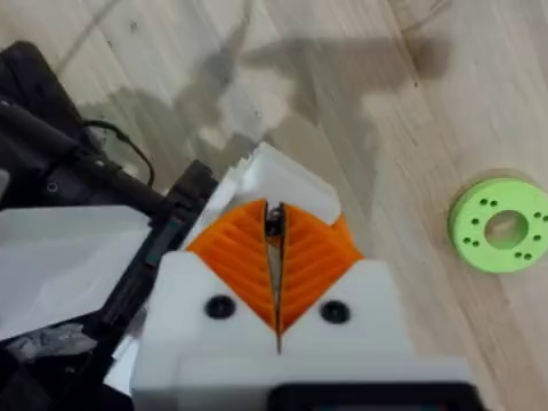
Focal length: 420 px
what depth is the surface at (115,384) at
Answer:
0.250 metres
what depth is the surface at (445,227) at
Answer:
0.397 metres
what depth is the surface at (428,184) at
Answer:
0.385 metres
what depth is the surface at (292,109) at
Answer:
0.372 metres
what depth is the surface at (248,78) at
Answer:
0.366 metres
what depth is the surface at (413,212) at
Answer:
0.394 metres
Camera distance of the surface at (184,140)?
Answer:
0.387 metres
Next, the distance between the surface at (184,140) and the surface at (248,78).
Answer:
0.083 metres
